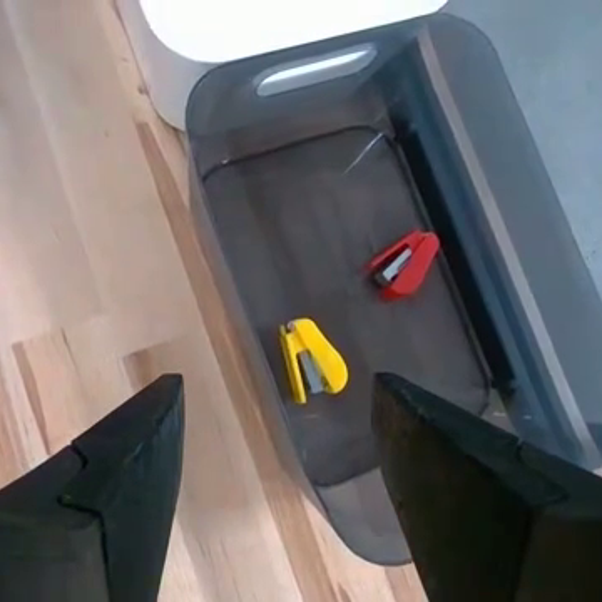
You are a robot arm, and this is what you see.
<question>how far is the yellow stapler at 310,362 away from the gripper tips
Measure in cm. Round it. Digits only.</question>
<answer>15</answer>
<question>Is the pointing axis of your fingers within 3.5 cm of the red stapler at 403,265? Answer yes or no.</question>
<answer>No</answer>
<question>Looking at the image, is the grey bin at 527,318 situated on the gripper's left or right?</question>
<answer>right</answer>
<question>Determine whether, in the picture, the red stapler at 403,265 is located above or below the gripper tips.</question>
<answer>Above</answer>
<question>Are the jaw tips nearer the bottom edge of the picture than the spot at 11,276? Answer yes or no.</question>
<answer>Yes</answer>
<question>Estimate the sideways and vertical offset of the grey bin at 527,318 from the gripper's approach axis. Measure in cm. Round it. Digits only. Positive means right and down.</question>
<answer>(14, 5)</answer>
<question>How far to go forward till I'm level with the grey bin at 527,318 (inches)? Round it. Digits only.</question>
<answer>6</answer>
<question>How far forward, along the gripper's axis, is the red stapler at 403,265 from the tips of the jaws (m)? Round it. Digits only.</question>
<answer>0.17</answer>
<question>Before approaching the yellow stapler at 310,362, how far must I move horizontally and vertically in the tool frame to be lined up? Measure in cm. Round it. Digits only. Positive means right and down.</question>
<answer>(3, 6)</answer>
